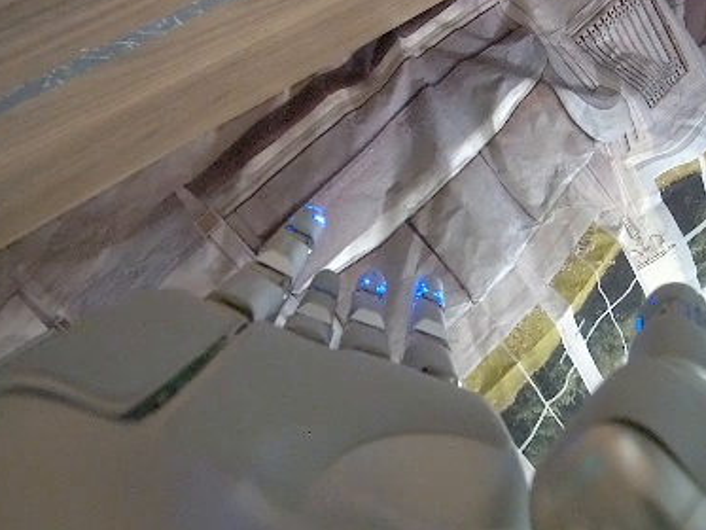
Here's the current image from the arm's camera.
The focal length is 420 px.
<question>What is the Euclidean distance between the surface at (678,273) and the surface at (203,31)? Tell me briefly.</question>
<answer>Best guess: 0.836 m.</answer>
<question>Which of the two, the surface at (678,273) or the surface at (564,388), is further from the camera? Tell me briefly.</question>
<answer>The surface at (678,273) is more distant.</answer>
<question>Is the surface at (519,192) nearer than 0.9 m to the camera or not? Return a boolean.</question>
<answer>true</answer>
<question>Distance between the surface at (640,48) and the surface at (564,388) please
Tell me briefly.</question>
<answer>Roughly 0.571 m in a straight line.</answer>
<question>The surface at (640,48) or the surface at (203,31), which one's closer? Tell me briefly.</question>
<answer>The surface at (203,31) is nearer.</answer>
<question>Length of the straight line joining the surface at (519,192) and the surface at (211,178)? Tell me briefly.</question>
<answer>About 0.452 m.</answer>
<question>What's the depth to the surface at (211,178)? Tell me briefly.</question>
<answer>Estimated at 0.550 m.</answer>
